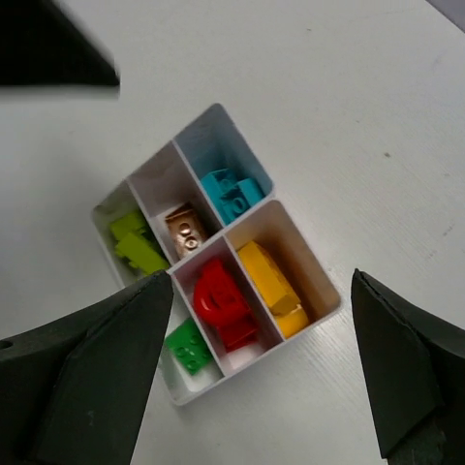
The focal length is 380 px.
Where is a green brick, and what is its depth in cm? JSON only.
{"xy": [185, 343], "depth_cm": 35.4}
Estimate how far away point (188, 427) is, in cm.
35.3
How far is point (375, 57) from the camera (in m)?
0.495
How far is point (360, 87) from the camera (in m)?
0.479
